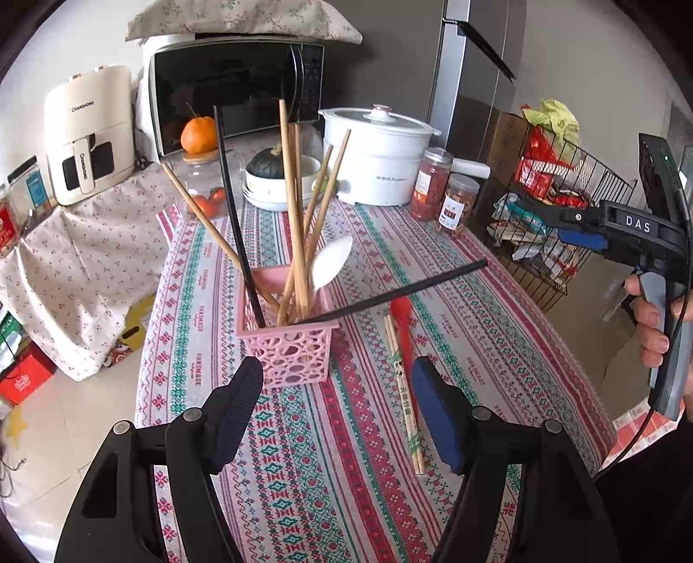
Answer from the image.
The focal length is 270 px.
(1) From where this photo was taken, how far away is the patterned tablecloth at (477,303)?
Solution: 366 millimeters
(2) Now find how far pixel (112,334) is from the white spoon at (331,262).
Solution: 588 millimeters
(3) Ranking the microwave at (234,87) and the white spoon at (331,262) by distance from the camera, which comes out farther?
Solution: The microwave
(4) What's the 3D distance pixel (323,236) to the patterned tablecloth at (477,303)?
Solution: 275 millimeters
